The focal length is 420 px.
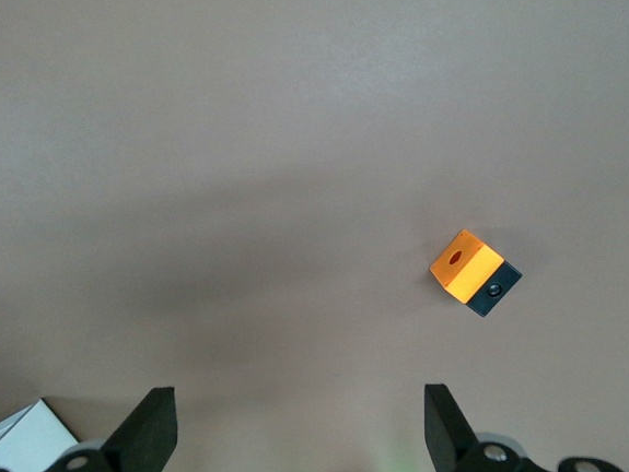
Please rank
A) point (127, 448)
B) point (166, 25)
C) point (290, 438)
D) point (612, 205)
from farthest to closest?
point (290, 438)
point (612, 205)
point (166, 25)
point (127, 448)

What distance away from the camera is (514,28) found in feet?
1.600

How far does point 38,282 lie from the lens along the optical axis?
577 millimetres

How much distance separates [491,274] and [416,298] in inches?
4.74

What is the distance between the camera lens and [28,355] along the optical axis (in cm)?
60.7

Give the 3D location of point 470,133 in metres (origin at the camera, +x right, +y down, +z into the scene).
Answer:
(0.195, -0.128, 0.520)

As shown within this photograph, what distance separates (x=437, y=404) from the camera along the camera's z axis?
13.3 cm

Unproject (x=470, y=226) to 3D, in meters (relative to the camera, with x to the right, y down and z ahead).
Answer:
(0.207, -0.012, 0.553)

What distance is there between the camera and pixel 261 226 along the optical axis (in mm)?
555

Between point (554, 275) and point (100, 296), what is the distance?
0.624 metres

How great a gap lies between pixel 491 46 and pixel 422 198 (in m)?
0.196

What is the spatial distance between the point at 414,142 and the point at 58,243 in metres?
0.478

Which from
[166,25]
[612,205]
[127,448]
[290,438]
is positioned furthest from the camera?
[290,438]

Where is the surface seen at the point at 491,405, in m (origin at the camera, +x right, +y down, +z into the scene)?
(0.270, 0.259, 0.629)

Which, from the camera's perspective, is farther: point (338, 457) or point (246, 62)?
point (338, 457)

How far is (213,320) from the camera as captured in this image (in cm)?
59.1

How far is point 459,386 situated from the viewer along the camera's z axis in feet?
2.032

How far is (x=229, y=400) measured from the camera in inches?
24.67

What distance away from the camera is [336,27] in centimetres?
48.9

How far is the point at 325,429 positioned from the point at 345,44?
542mm

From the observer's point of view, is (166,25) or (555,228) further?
(555,228)

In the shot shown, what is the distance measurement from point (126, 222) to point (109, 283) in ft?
0.299

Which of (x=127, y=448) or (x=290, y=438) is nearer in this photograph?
(x=127, y=448)
